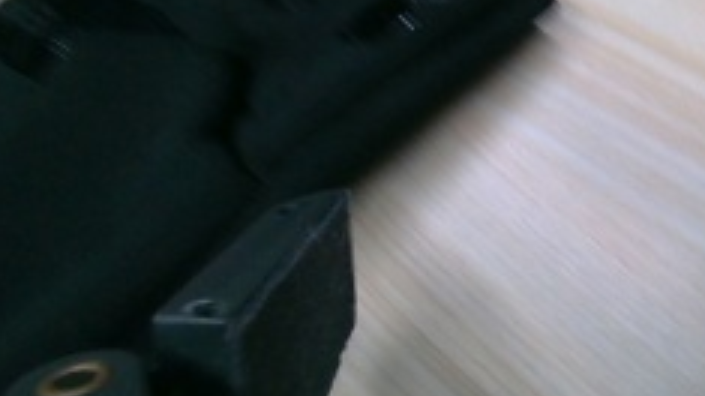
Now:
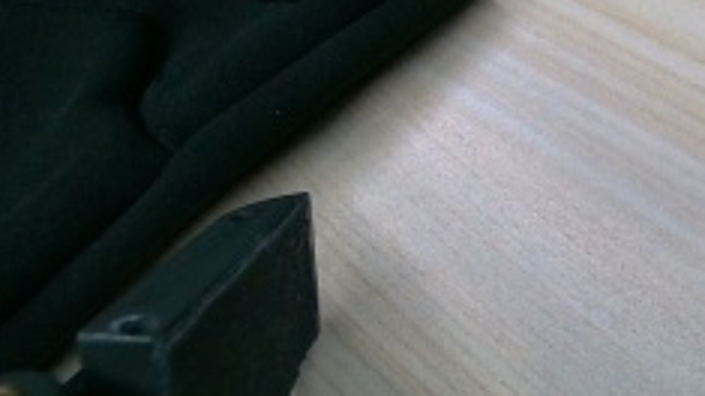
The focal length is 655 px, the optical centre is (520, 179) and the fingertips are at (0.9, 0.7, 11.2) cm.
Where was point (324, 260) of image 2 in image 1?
[401, 284]
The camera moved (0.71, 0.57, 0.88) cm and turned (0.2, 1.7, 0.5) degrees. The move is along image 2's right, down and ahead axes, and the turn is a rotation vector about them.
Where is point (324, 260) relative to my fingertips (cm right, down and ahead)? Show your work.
Match in image 1: (401, 284)
Lens distortion: small
Without the rotation = (401, 284) rotated by (-0.2, -1.7, -0.5) degrees = (382, 288)
Disparity in x = 382 - 324 = 58 px
Pixels from centre = 382 - 520 = -138 px
Depth = (focal length * move right - pixels from centre * move ahead) / disparity = (655 * 0.71 - (-138) * 0.88) / 58 = (465.05 - (-121.44)) / 58 = 586.49 / 58 = 10.1 cm
Right of the camera = (x - centre x) * depth / focal length = (324 - 520) * 10.1 / 655 = -3.0 cm
Down from the camera = (y - centre y) * depth / focal length = (260 - 179) * 10.1 / 655 = 1.2 cm
Offset = (right, down, depth) - fingertips = (-3.0, 1.2, 10.1) - (0.9, 0.7, 11.2) = (-3.9, 0.5, -1.1) cm
Is that point where the fingertips would close? maybe
